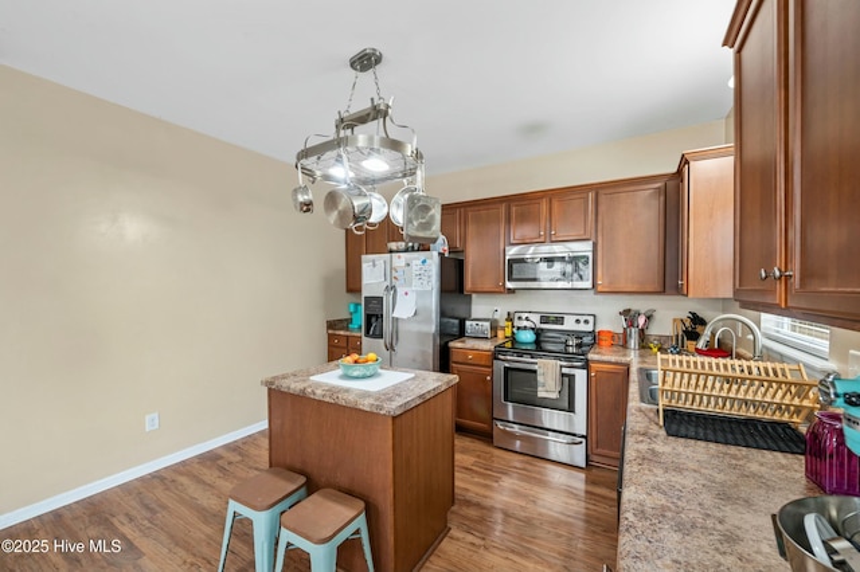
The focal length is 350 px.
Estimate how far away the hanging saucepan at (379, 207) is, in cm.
216.8
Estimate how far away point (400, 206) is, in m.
2.137
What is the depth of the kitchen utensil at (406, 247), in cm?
352.1
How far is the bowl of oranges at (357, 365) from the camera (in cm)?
194.1
